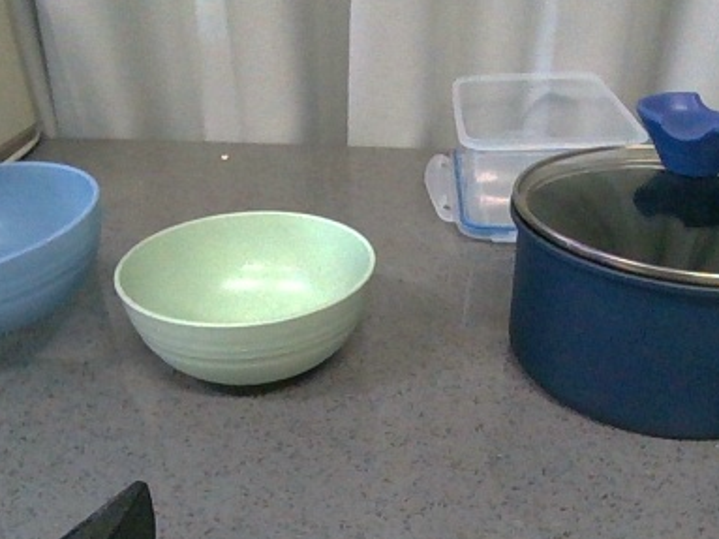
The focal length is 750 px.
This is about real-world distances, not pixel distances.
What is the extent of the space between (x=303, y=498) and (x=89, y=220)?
0.188 meters

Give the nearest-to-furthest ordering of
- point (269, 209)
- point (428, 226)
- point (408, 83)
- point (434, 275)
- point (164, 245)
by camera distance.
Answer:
point (164, 245), point (434, 275), point (428, 226), point (269, 209), point (408, 83)

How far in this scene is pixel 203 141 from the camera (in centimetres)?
78.4

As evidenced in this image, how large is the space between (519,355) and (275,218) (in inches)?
6.40

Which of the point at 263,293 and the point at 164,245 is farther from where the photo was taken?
the point at 263,293

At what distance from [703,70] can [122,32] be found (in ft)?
1.782

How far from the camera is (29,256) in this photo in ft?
1.184

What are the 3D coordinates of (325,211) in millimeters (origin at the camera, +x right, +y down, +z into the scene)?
(-27, -46, 608)

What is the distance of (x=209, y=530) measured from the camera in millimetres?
294

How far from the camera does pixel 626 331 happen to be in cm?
31.8

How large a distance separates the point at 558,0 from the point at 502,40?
6.0 cm

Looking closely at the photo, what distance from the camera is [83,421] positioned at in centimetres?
36.2

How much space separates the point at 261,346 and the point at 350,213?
27.4cm

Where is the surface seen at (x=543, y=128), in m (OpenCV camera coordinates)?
(0.176, -0.134, 0.723)

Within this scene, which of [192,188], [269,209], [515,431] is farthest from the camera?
[192,188]

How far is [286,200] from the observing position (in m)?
0.632

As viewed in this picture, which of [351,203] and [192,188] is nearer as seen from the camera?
[351,203]

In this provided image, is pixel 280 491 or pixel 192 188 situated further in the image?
pixel 192 188

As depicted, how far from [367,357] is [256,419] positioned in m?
0.076

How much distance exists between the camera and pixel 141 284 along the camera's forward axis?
395 millimetres

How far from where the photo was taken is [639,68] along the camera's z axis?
2.300 ft

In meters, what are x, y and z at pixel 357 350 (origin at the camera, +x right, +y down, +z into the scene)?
(-0.001, 0.045, 0.414)

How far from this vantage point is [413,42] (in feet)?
2.319
